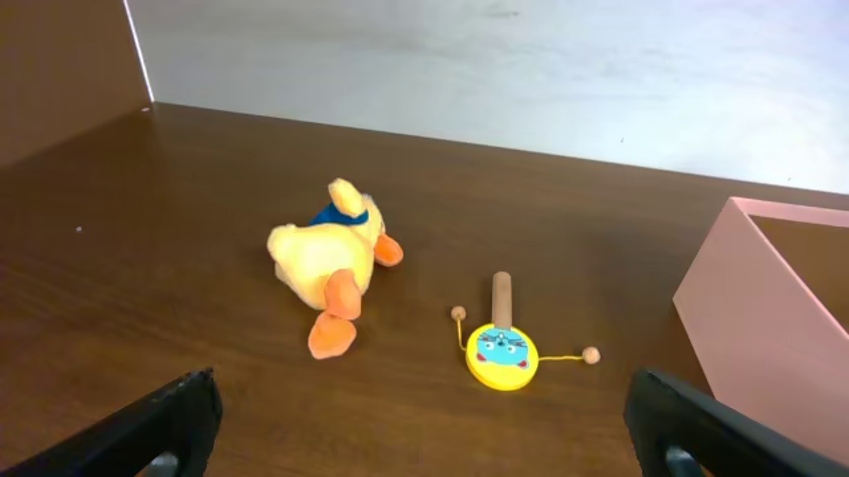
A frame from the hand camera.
1. For alignment with the toy seen at (325, 253), is a left correction of the hand required?
yep
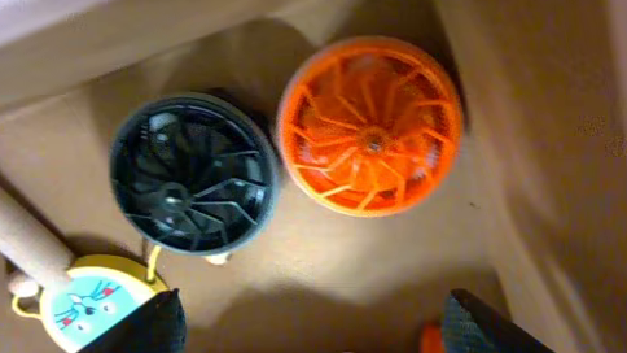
2. For alignment with the orange disc, is a left correction of the hand required?
nope
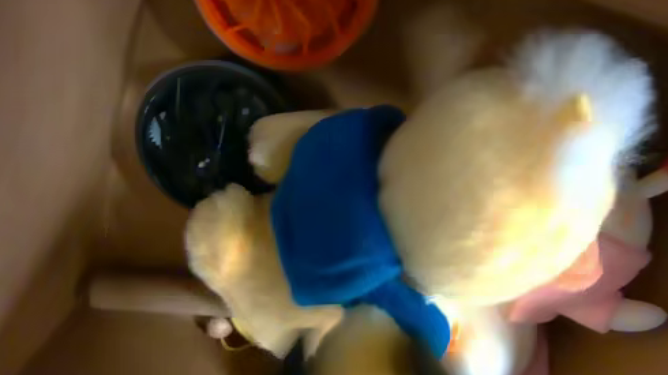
3. For alignment with the toy seen at (473, 218), is a left correction of the hand required?
nope
